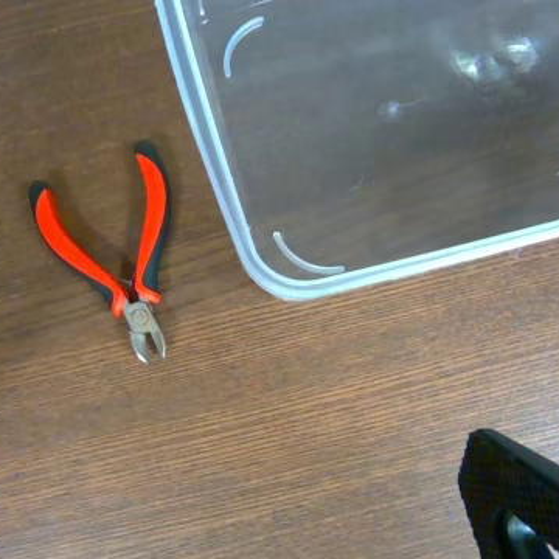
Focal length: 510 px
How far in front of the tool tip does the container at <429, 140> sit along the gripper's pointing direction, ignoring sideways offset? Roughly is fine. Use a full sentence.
In the pointing direction, the distance still to close between the jaws and the container at <429, 140> is 8 in.
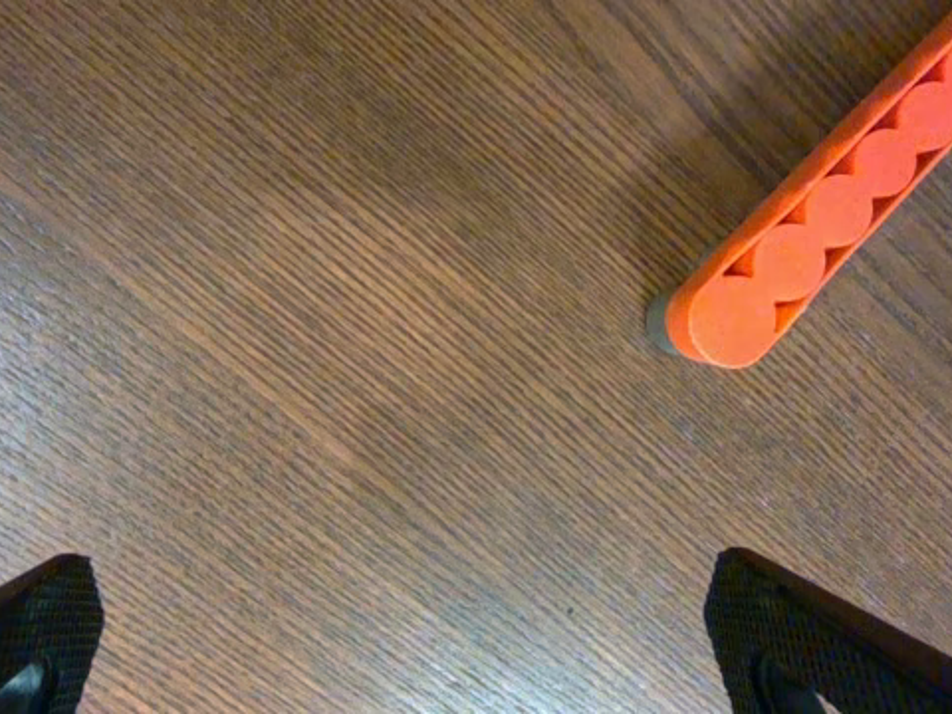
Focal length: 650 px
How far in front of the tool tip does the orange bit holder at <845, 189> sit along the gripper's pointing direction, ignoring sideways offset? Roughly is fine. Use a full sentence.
In the pointing direction, the distance still to close between the jaws and the orange bit holder at <845, 189> is 2 in.
